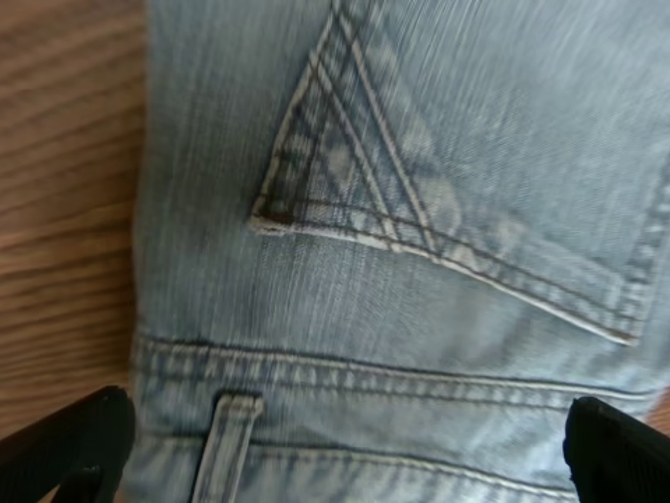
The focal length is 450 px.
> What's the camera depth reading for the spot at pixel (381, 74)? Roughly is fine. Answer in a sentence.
Seen from the camera, the spot at pixel (381, 74) lies at a depth of 141mm.
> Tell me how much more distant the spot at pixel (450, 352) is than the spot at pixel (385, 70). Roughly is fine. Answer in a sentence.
The depth gap between the spot at pixel (385, 70) and the farther spot at pixel (450, 352) is 25mm.
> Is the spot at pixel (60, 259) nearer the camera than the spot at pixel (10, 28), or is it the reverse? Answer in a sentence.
Weighing the spot at pixel (60, 259) against the spot at pixel (10, 28) for camera distance, the nearer is the spot at pixel (10, 28).
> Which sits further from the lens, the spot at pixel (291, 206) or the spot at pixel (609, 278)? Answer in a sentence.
From the camera's viewpoint, the farther of the spot at pixel (609, 278) and the spot at pixel (291, 206) is the spot at pixel (609, 278).
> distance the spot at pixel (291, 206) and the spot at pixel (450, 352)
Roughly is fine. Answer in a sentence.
In the real scene, the spot at pixel (291, 206) and the spot at pixel (450, 352) are separated by 79mm, point to point.
